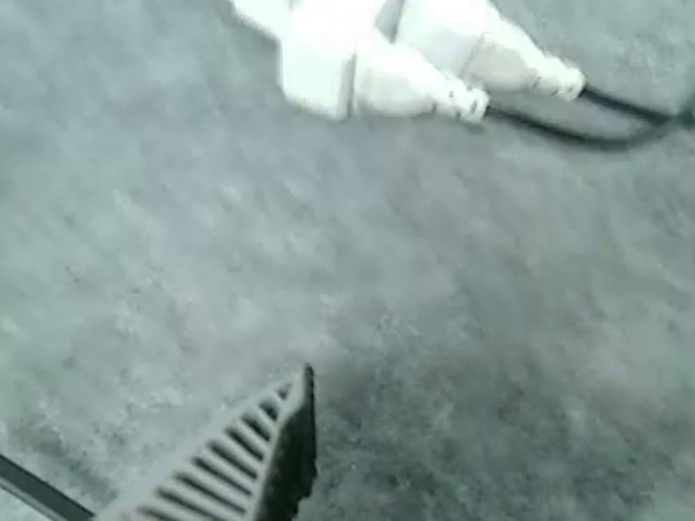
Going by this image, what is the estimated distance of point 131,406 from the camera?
5.64 inches

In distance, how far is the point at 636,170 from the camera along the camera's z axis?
172mm

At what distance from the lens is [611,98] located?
17.5 cm

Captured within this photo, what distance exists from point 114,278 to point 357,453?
0.060 meters

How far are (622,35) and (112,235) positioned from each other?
0.429 ft

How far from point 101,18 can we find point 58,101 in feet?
0.073

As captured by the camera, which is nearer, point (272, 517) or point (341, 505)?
point (272, 517)

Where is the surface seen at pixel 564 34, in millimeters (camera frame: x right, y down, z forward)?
(54, -56, 177)

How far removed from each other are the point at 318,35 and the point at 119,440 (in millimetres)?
92

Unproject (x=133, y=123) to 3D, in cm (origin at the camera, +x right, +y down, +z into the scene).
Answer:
(-4.6, -2.9, 15.8)

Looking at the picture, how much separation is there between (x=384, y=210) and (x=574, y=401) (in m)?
0.059

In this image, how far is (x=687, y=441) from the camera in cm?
15.7

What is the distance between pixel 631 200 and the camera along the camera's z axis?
0.170 m

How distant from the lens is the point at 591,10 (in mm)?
180

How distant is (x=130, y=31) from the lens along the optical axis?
0.164 meters

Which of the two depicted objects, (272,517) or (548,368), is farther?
(548,368)

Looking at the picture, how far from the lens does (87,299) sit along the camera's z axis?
0.482ft

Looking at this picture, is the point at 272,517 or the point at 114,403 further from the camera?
the point at 114,403

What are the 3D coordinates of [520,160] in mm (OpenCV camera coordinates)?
(40, -23, 168)

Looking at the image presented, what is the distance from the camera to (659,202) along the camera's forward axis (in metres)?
0.171

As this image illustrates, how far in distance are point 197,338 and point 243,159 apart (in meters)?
0.040
